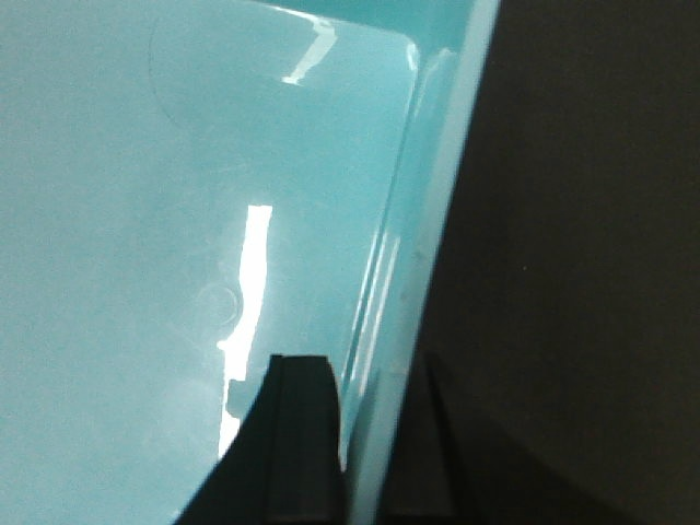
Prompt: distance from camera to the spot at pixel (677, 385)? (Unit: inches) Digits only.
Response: 12.0

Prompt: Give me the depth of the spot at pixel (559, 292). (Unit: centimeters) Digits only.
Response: 30.7

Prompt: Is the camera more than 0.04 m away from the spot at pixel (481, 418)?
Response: yes

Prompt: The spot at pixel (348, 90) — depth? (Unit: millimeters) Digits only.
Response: 197

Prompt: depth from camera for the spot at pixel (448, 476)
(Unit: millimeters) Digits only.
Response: 76

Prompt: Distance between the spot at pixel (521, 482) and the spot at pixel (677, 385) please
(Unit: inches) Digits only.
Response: 11.5

